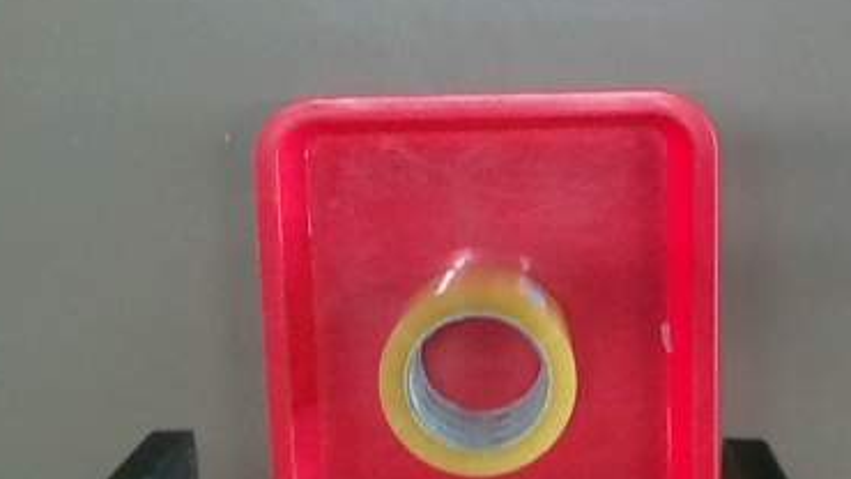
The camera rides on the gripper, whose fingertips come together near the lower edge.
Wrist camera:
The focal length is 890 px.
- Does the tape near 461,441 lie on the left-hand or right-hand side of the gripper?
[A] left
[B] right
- [A] left
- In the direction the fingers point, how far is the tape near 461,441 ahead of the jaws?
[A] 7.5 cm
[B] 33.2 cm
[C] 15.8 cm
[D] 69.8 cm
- [B] 33.2 cm
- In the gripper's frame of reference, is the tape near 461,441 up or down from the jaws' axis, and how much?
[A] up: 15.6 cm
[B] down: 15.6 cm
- [B] down: 15.6 cm
